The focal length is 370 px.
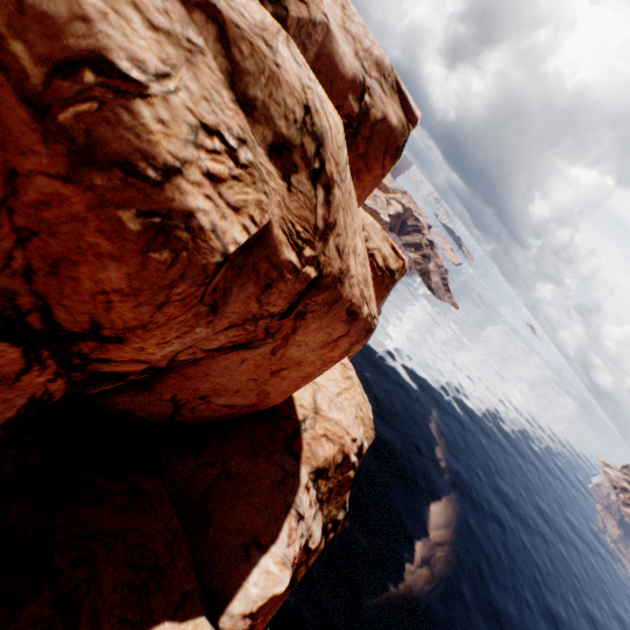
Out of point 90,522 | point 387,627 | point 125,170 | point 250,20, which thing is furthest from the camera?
point 387,627

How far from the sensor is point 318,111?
10.4m

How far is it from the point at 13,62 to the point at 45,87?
39cm

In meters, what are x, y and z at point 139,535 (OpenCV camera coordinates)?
(-5.02, 6.30, 10.32)

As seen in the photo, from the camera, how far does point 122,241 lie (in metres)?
5.93

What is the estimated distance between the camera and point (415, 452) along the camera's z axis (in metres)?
57.8

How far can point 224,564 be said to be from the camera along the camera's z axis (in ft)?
46.9

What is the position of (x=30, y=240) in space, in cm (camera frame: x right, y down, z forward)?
(-443, -115, 589)

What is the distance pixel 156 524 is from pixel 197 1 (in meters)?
13.2

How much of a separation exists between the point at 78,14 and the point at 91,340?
203 inches

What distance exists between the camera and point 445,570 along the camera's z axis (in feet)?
150

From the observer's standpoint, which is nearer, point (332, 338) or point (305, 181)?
point (305, 181)

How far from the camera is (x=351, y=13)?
16.6 meters

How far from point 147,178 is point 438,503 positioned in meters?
60.3

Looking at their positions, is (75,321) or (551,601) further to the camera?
(551,601)

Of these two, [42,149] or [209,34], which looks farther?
[209,34]

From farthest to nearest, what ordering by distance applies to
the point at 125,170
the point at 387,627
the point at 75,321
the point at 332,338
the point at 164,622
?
the point at 387,627 > the point at 332,338 > the point at 164,622 > the point at 75,321 > the point at 125,170

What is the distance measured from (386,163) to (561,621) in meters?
81.0

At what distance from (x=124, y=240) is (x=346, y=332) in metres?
10.6

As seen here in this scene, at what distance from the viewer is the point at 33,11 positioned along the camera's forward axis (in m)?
5.14

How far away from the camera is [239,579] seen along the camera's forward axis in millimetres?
14081

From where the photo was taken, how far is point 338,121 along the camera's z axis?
12319 millimetres

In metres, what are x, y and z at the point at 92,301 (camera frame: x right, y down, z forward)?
(-3.78, -0.22, 6.36)
